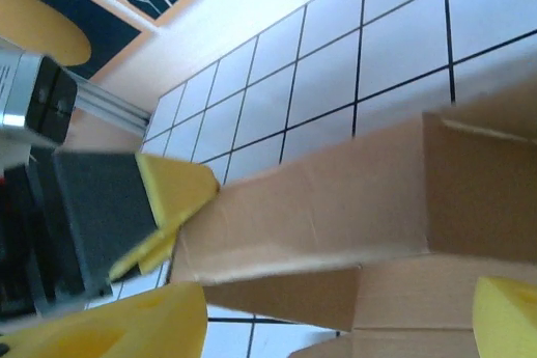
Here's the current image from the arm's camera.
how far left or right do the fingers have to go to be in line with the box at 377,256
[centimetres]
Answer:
right by 1.3cm
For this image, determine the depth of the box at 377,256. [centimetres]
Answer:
12.8cm
